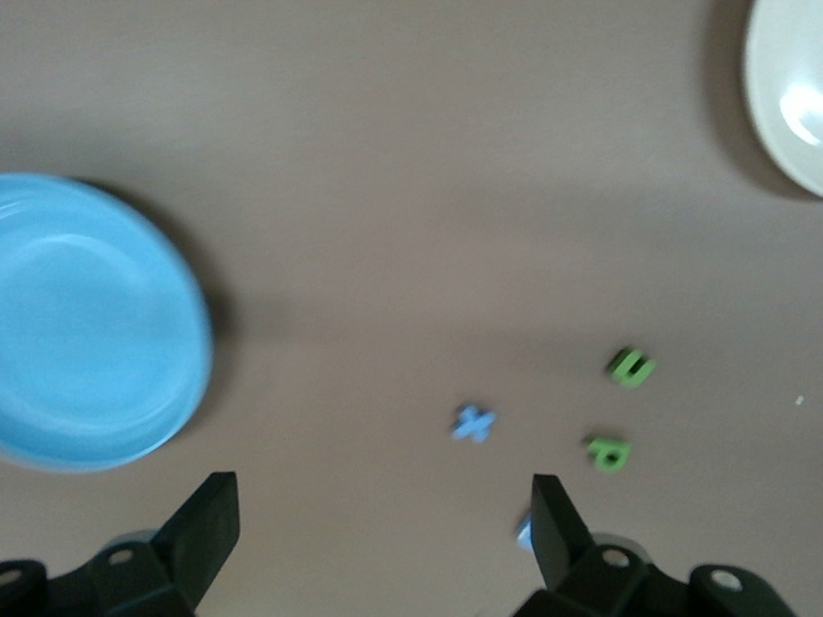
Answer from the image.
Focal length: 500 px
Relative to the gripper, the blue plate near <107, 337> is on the left.
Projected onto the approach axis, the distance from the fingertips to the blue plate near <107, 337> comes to 176 mm.
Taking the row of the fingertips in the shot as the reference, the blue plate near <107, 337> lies above it.
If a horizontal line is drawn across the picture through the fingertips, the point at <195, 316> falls above it.
